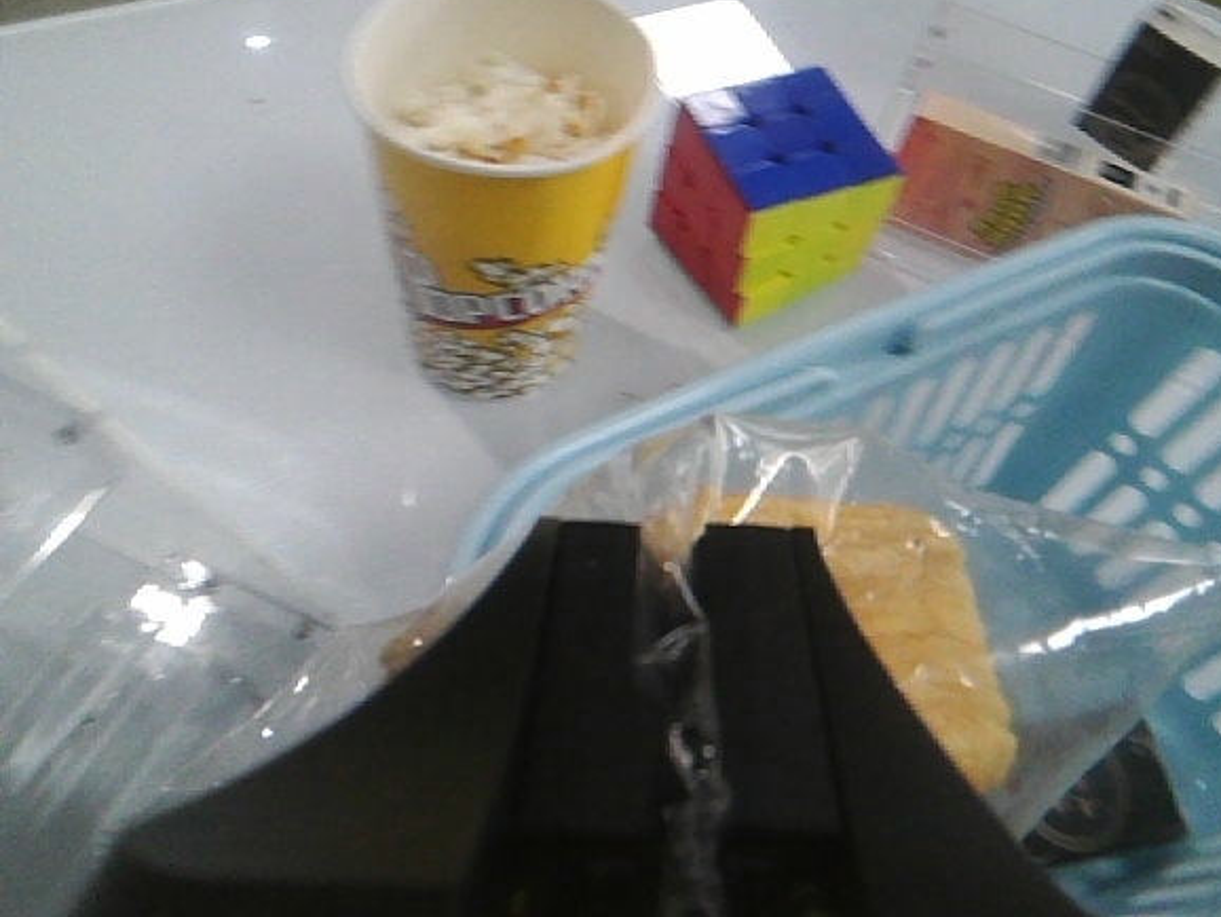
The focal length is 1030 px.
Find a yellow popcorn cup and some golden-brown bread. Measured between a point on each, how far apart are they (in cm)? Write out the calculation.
Yellow popcorn cup: at (497, 176), depth ≈ 36.8 cm
Golden-brown bread: at (911, 620), depth ≈ 14.2 cm
Offset in the image plane ≈ 13.9 cm
Depth offset = 36.8 − 14.2 = 22.6 cm
Total distance = √(offset in the image plane² + depth offset²) = √(13.9² + 22.6²) = 26.5 cm
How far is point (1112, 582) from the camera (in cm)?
17.5
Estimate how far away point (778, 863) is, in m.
0.073
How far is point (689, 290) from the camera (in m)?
0.574
